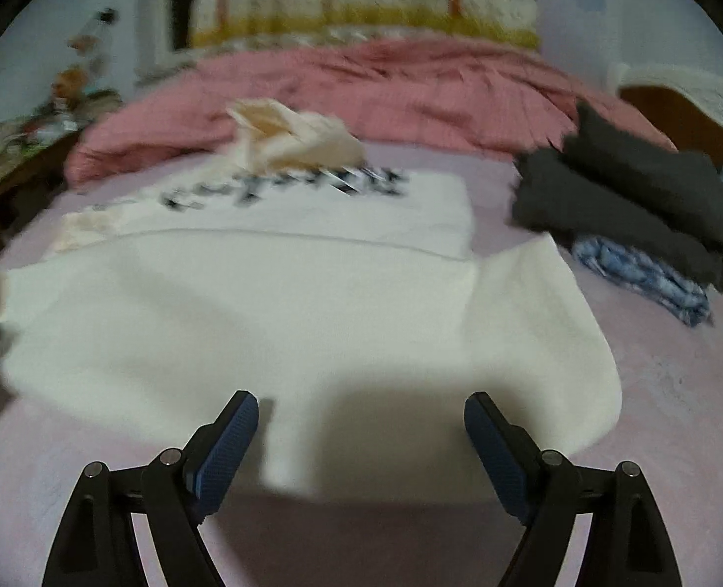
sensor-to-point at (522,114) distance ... 0.448m
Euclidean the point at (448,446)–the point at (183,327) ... 0.148m
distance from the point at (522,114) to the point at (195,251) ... 0.587m
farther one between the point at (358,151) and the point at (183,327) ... the point at (358,151)
